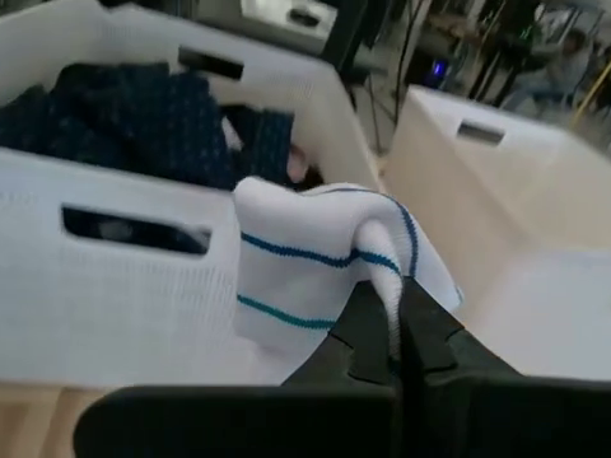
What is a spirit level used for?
It is used to check whether a surface is perfectly horizontal or vertical.
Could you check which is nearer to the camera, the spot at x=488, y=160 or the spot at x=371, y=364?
spot at x=371, y=364
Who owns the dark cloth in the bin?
I can't tell from the photo who owns it.
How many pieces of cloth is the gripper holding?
The gripper appears to be holding one piece of cloth.
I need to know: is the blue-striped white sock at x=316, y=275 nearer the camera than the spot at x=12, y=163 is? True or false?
True
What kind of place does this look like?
It looks like an indoor workspace, with cables and equipment blurred in the background.
